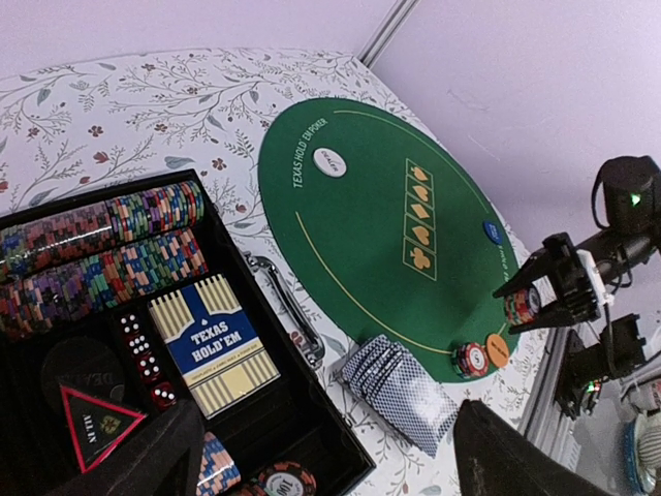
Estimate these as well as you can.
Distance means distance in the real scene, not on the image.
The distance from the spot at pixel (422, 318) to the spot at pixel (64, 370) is 35cm.
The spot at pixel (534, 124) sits 59cm from the camera.
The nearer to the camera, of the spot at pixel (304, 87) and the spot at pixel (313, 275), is the spot at pixel (313, 275).
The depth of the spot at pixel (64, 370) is 18cm.
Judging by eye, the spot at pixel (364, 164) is 49cm from the camera.
